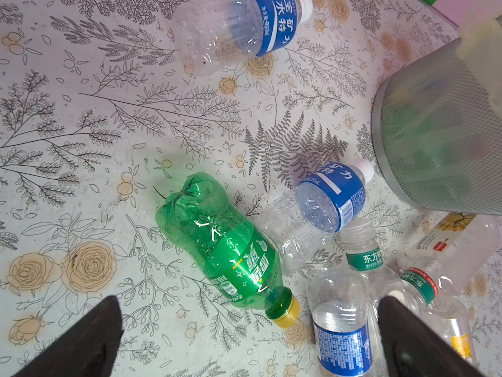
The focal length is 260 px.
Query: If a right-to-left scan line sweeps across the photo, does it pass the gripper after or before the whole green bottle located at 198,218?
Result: before
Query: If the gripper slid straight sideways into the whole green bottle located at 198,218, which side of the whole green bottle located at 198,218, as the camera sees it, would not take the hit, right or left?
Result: left
